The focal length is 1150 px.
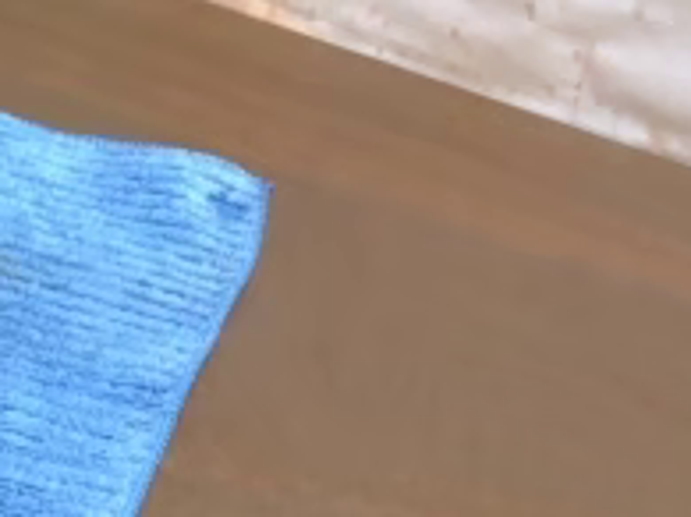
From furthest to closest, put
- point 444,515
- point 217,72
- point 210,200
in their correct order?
point 217,72 → point 210,200 → point 444,515

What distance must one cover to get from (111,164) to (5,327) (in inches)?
4.09

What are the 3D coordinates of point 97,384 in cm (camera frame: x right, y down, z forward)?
(-7.3, 3.7, 35.0)

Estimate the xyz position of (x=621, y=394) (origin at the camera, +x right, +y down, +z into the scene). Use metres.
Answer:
(0.104, 0.051, 0.425)

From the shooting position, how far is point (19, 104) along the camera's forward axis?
1.544ft

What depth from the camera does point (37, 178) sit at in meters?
0.426

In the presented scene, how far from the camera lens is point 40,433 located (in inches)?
12.90

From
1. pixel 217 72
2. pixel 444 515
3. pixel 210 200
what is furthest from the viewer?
pixel 217 72

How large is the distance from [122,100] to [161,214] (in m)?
0.092

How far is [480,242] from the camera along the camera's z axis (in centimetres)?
48.6

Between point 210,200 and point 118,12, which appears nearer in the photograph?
point 210,200

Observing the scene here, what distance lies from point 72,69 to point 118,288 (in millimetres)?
156

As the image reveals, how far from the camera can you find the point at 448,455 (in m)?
0.373

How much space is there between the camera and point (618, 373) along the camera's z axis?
436 mm

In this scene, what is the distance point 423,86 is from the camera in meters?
0.597

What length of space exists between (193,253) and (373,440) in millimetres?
99

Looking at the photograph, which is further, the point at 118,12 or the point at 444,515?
the point at 118,12

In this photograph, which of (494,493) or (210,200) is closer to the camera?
(494,493)

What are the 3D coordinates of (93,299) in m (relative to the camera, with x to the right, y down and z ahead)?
(-0.081, 0.013, 0.381)

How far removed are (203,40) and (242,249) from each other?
0.177m

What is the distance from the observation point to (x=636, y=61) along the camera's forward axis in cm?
59.5

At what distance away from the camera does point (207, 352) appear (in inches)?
14.89

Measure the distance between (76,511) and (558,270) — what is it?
246 mm
